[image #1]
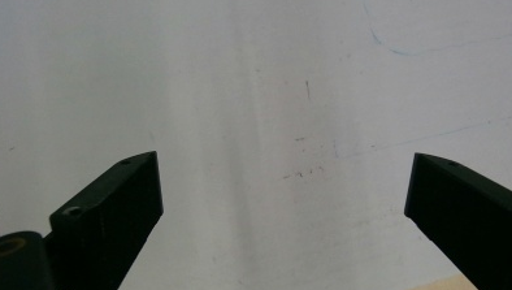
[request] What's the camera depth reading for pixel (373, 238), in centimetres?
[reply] The camera is separated from pixel (373, 238) by 23.0 cm.
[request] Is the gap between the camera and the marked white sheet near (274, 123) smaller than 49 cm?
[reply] yes
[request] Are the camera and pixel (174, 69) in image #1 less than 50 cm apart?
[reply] yes
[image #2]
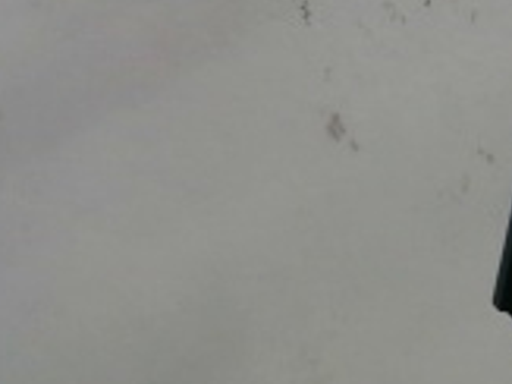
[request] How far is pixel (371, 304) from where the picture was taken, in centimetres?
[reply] From the viewpoint of this photo, pixel (371, 304) is 27.6 cm away.
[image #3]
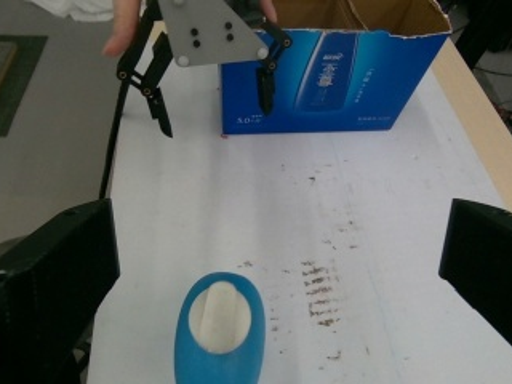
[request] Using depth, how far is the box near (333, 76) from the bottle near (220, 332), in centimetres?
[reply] A string stretched from the box near (333, 76) to the bottle near (220, 332) would measure 33.0 cm.
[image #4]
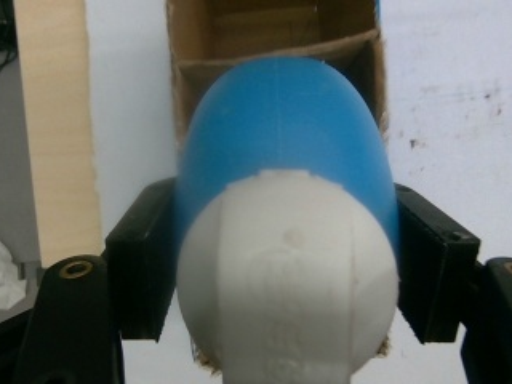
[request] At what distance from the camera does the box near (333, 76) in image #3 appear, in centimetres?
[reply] The box near (333, 76) in image #3 has a depth from the camera of 40.7 cm.
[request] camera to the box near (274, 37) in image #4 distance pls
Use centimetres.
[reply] Relative to the camera, the box near (274, 37) in image #4 sits at a depth of 31.6 cm.
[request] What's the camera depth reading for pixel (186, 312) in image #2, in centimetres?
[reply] The photo places pixel (186, 312) in image #2 at a depth of 25.9 cm.
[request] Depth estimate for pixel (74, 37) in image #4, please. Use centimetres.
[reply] The camera depth at pixel (74, 37) in image #4 is 34.1 cm.
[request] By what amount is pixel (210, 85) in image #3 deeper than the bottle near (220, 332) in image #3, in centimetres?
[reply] From the camera, pixel (210, 85) in image #3 is more distant than the bottle near (220, 332) in image #3 by 36.1 cm.
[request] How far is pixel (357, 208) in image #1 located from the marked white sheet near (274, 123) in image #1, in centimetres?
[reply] The straight-line distance between pixel (357, 208) in image #1 and the marked white sheet near (274, 123) in image #1 is 9.7 cm.
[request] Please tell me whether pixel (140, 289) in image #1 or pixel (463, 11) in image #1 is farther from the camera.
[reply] Between pixel (140, 289) in image #1 and pixel (463, 11) in image #1, the more distant from the lens is pixel (463, 11) in image #1.
